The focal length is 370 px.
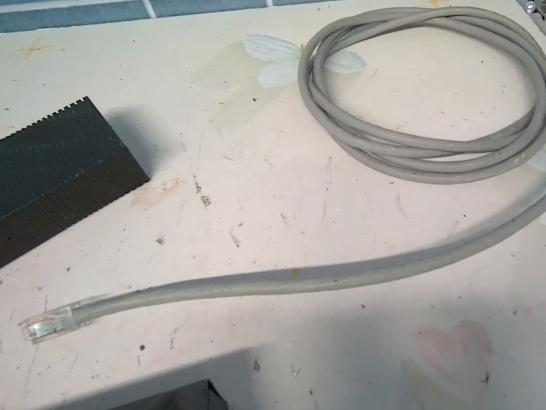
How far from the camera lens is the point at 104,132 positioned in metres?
0.26

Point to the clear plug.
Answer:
(48, 324)

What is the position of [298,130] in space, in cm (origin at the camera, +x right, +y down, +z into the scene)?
(2.1, -5.0, 26.7)

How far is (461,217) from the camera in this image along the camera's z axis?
0.20m

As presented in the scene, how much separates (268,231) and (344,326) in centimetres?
6.9

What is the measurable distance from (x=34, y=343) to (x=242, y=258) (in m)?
0.10

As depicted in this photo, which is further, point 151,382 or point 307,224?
point 307,224

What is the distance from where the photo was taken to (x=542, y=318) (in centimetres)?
15.5

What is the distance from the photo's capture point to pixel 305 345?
0.584 feet

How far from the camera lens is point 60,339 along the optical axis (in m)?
0.21

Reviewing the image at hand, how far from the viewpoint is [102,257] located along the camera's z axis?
235 mm

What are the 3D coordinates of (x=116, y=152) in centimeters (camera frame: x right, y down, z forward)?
(-8.6, -2.9, 24.3)

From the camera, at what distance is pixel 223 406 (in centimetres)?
16.6

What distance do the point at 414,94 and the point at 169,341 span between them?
21.9cm

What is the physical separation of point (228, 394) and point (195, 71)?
0.25 metres

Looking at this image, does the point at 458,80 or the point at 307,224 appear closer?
the point at 307,224

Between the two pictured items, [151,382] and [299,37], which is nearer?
[151,382]

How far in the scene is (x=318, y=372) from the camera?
0.17m
